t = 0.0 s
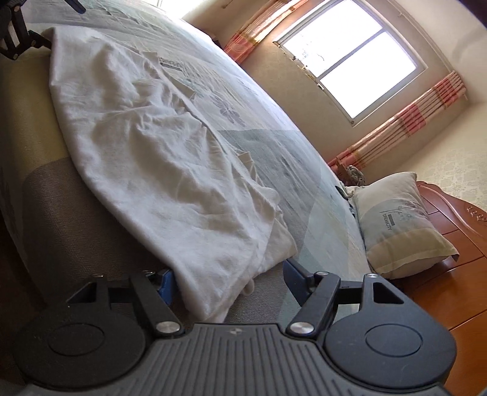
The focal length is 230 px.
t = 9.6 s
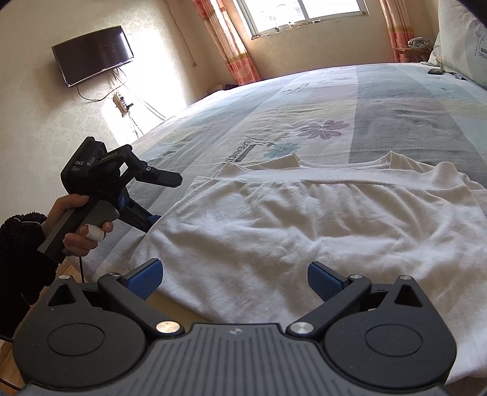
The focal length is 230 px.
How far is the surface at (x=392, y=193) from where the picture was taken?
Around 0.196 meters
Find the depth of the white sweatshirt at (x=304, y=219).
Around 0.225 meters
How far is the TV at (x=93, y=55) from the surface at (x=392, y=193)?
Around 2.075 meters
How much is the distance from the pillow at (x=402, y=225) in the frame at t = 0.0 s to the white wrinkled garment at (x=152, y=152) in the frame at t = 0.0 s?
Around 0.845 meters
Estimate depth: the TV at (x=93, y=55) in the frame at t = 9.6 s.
Around 1.238 meters
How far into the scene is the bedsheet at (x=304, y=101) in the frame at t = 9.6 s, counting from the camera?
Around 0.614 meters
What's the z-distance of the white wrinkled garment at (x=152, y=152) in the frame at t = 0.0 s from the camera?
Around 0.197 meters
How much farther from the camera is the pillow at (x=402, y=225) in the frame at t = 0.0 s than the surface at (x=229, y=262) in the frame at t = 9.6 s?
0.451 meters
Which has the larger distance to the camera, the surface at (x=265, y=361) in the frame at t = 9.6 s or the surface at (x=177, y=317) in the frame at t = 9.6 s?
The surface at (x=177, y=317) in the frame at t = 9.6 s
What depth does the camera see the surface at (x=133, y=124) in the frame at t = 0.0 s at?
Around 0.198 meters
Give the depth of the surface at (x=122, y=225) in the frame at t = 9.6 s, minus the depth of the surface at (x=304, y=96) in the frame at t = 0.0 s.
-1.864 meters
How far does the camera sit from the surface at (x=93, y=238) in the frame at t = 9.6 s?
Around 0.239 meters
